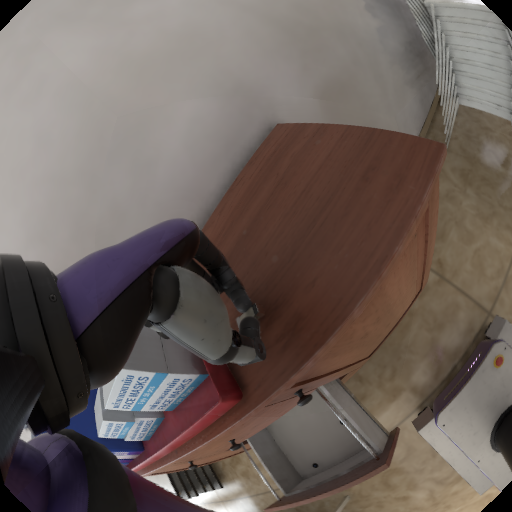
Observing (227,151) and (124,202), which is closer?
(124,202)

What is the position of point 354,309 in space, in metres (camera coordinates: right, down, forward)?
(0.109, 0.059, 0.204)

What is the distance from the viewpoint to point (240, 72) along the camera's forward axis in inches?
14.25

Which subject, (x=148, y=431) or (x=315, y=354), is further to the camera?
(x=148, y=431)

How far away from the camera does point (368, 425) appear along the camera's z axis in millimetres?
401

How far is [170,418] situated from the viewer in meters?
0.346

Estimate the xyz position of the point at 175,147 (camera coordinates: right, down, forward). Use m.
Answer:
(-0.184, -0.249, 0.400)

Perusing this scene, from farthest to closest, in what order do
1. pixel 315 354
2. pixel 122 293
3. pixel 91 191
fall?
pixel 91 191, pixel 315 354, pixel 122 293

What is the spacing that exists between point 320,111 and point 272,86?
190 mm

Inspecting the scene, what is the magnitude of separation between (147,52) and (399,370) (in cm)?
141.8

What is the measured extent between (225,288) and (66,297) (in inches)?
8.93

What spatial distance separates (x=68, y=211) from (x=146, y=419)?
20.65 inches

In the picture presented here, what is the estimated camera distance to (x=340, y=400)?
0.476m

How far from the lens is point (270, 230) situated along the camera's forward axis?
34.2 cm

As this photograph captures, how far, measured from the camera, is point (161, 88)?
1.012ft

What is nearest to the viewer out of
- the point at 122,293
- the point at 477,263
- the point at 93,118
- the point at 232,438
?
the point at 122,293

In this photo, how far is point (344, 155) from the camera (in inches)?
11.13

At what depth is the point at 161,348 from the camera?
0.293 metres

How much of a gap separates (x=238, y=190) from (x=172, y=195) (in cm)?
16.2

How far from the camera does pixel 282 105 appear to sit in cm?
45.9

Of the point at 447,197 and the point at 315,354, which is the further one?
the point at 447,197

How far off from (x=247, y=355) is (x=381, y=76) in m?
1.101

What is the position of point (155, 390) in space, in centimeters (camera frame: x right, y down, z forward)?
(-17.4, 23.3, 27.2)
